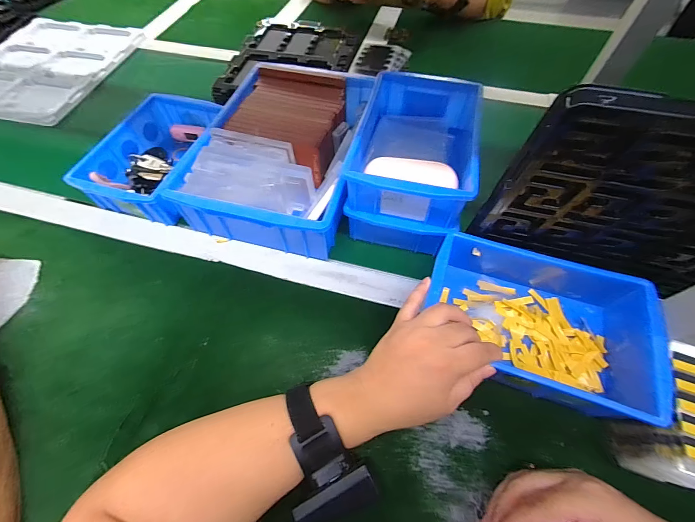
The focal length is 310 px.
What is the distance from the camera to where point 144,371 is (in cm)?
32.6

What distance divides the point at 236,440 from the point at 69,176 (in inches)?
15.49

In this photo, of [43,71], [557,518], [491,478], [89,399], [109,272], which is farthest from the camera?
[43,71]

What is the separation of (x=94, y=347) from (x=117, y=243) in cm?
14.7

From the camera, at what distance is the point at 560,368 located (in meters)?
0.315

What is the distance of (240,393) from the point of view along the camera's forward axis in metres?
0.321

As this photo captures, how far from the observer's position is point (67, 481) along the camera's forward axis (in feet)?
0.900

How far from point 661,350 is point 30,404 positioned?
588 mm

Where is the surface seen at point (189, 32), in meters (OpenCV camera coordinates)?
(-0.368, -0.529, 0.722)

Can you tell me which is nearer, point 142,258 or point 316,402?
point 316,402

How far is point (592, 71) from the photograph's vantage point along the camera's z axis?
0.504 meters

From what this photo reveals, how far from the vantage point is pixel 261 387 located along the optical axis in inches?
12.69

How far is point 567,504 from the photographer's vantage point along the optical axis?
0.222 metres

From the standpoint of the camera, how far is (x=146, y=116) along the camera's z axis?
47.8 centimetres

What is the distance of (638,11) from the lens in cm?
42.9

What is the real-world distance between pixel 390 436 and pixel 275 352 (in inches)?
5.61

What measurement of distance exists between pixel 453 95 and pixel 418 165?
0.129 m

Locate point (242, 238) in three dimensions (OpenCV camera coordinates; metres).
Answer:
(-0.138, -0.029, 0.409)

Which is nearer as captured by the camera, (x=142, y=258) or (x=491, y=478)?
(x=491, y=478)

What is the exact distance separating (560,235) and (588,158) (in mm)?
104

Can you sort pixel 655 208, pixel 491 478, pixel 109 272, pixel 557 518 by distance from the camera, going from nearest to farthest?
pixel 557 518 < pixel 655 208 < pixel 491 478 < pixel 109 272

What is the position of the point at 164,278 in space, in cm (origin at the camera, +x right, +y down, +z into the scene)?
(-22.8, 2.2, 38.6)

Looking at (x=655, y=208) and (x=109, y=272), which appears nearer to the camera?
(x=655, y=208)
